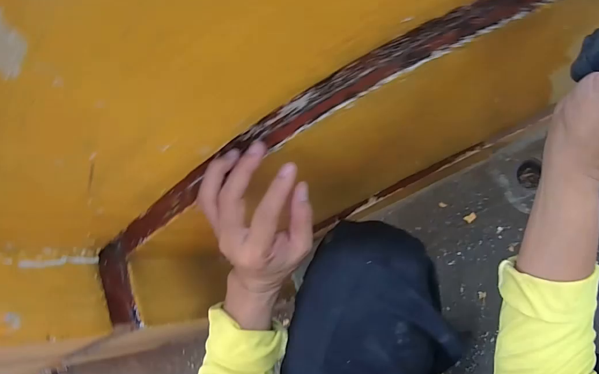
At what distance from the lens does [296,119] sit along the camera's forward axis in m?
0.289

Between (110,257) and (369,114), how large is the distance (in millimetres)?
343

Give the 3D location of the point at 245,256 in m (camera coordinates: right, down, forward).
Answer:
(-0.046, 0.057, 0.295)

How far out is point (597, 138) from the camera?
14.7 centimetres

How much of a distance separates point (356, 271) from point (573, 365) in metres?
0.201

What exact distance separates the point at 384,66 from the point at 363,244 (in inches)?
5.86

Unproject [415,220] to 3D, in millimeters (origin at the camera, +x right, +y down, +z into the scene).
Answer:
(206, 59, 611)

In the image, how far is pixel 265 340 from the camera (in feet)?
1.120

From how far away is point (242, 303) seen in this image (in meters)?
0.341

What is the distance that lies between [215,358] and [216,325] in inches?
1.40

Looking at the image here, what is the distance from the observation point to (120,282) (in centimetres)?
38.9

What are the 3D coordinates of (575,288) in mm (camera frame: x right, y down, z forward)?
(196, 72, 191)

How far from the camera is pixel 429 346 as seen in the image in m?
0.297

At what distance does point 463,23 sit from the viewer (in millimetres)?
225

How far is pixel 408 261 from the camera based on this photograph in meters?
0.280

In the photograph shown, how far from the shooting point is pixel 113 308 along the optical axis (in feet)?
1.211

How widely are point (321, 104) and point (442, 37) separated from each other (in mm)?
108
